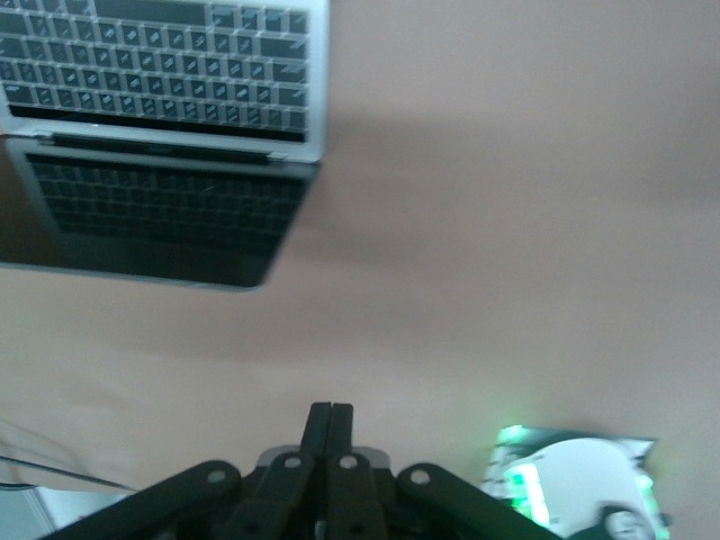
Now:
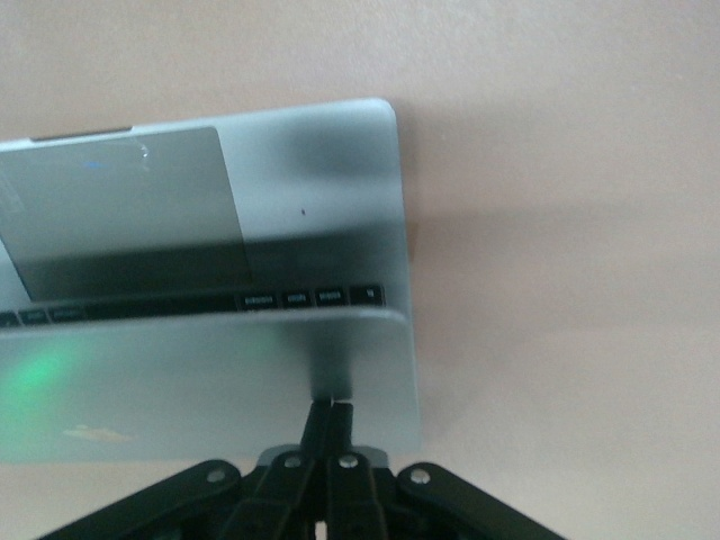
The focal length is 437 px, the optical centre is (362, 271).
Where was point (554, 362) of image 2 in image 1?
[419, 105]
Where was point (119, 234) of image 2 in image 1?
out of view
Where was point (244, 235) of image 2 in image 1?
out of view
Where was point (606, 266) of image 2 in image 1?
[459, 29]
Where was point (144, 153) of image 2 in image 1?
out of view
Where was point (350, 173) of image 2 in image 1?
out of view
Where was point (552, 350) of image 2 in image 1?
[419, 94]
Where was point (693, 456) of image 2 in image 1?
[504, 202]
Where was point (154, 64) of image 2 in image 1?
out of view
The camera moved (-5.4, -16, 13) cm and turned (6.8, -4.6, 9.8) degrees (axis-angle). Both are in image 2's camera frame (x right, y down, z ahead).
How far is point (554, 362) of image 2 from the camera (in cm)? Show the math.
Same point in image 1: (419, 105)
Lens distortion: small
Without the rotation = (419, 105) rotated by (-6.8, 4.6, -9.8) degrees = (428, 150)
Parallax in y = 150 − 362 = -212 px
Pixels from centre = 150 − 271 = -121 px
Depth = (focal length × move down − pixels from centre × move ahead) / parallax = (437 × (-16) − (-121) × 13) / (-212) = (-6992 − (-1573)) / (-212) = -5419 / (-212) = 25.6 cm
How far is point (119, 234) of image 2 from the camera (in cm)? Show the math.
Same point in image 1: out of view, so can't triangulate
Depth by eye ≈ 22.9 cm
